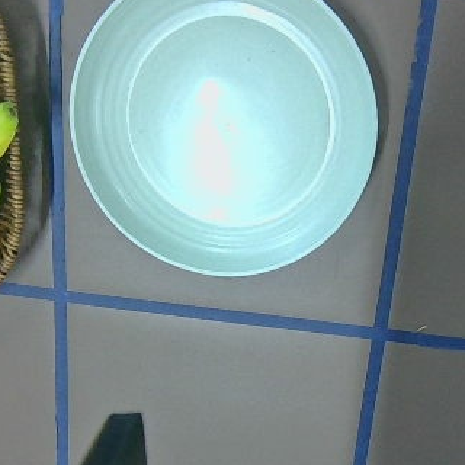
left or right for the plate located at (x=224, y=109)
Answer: left
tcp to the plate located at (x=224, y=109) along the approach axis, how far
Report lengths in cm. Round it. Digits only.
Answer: 30
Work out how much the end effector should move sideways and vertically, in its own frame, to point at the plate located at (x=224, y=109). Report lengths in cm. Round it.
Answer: 7 left; 8 up
